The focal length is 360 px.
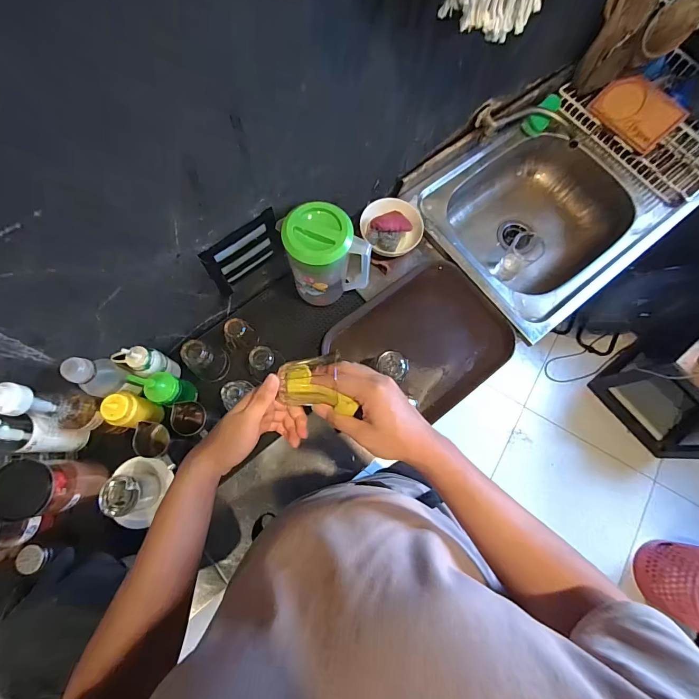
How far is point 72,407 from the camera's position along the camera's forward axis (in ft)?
1.97

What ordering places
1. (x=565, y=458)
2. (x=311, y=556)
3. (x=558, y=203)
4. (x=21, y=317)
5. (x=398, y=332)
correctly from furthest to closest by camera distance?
1. (x=565, y=458)
2. (x=558, y=203)
3. (x=398, y=332)
4. (x=21, y=317)
5. (x=311, y=556)

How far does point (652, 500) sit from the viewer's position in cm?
141.0

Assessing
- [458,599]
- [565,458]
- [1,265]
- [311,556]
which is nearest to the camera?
[458,599]

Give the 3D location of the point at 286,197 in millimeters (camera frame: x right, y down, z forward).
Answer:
(-113, -268, 632)

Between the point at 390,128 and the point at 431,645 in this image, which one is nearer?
the point at 431,645

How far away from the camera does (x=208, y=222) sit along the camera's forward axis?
0.55 m

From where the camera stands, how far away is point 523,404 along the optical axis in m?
1.52

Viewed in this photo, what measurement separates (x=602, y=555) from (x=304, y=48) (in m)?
1.82

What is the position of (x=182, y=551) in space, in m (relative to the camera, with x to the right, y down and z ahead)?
(-0.180, 0.216, 0.374)

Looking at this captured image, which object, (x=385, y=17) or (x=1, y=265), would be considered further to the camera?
(x=385, y=17)

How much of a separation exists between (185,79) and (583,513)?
1.80 m

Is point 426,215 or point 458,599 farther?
point 426,215

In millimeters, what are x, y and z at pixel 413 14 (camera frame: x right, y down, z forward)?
(88, -463, 503)

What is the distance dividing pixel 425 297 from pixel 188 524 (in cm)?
68.5

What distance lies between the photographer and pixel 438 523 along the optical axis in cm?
44.1

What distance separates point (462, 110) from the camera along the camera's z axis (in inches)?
31.46

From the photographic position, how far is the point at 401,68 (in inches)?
22.62

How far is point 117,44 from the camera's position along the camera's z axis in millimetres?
324

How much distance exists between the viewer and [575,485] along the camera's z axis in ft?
4.83

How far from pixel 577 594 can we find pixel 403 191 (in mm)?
829

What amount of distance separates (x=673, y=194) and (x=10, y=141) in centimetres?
129.4

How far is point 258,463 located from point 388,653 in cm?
58.2
